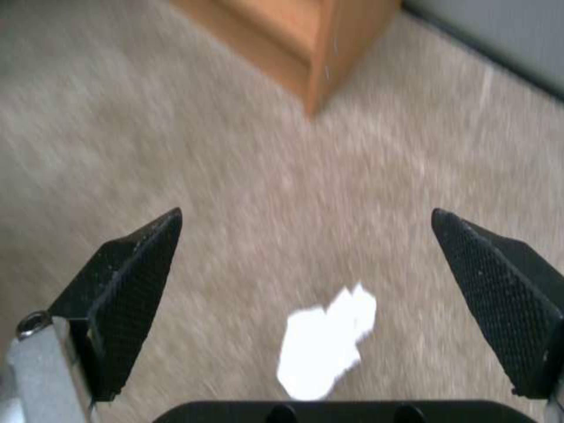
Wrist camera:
The camera sees the spot at (137, 279) at a depth of 0.087 m.
The spot at (490, 275) is at a depth of 0.088 m.
The spot at (296, 63) appears at a camera distance of 0.317 m.
The estimated depth of the spot at (525, 335) from the camera is 0.076 m.
Between the spot at (104, 233) and the spot at (520, 364), the nearer to the camera turns out to be the spot at (520, 364).
From the look of it, the spot at (21, 309) is 0.225 m from the camera.
